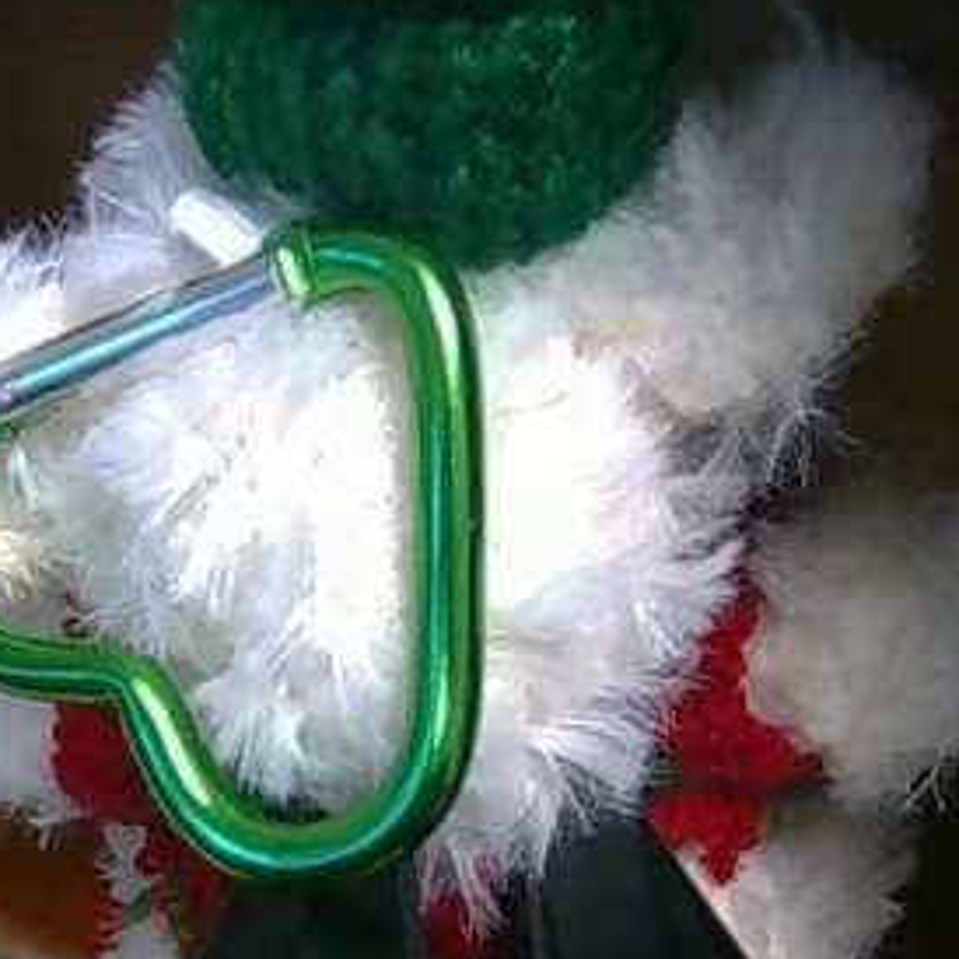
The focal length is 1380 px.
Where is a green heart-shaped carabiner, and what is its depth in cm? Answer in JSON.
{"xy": [313, 267], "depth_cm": 8.4}
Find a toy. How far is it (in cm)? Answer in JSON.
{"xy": [435, 40], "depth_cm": 8.2}
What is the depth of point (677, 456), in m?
0.093
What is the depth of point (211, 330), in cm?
8.8
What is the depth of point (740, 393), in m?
0.089
